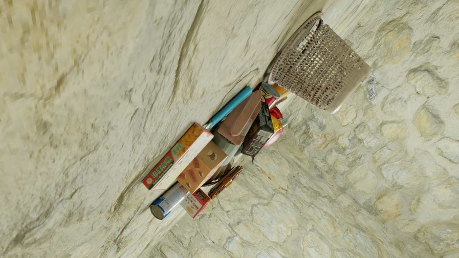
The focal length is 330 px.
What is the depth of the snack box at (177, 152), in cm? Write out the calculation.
Opposite edges: (204, 128), (149, 189)
Physical span parallel to the image plane ~ 16.6 cm
Span in the image = sqrt((204 - 149)**2 + (189 - 128)**2) = 82 px
Depth = focal length * physical span / span in the image = 330 * 16.6 / 82 = 66.8 cm
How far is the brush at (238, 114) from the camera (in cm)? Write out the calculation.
Opposite edges: (260, 90), (227, 139)
Physical span parallel to the image plane ~ 14.3 cm
Span in the image = sqrt((260 - 227)**2 + (139 - 90)**2) = 59 px
Depth = focal length * physical span / span in the image = 330 * 14.3 / 59 = 80.0 cm
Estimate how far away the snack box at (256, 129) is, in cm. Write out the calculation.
Opposite edges: (266, 103), (242, 153)
Physical span parallel to the image plane ~ 14.9 cm
Span in the image = sqrt((266 - 242)**2 + (153 - 103)**2) = 55 px
Depth = focal length * physical span / span in the image = 330 * 14.9 / 55 = 89.4 cm
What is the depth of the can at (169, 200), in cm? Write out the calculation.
Opposite edges: (153, 216), (183, 186)
Physical span parallel to the image plane ~ 12.4 cm
Span in the image = sqrt((183 - 153)**2 + (216 - 186)**2) = 42 px
Depth = focal length * physical span / span in the image = 330 * 12.4 / 42 = 97.4 cm
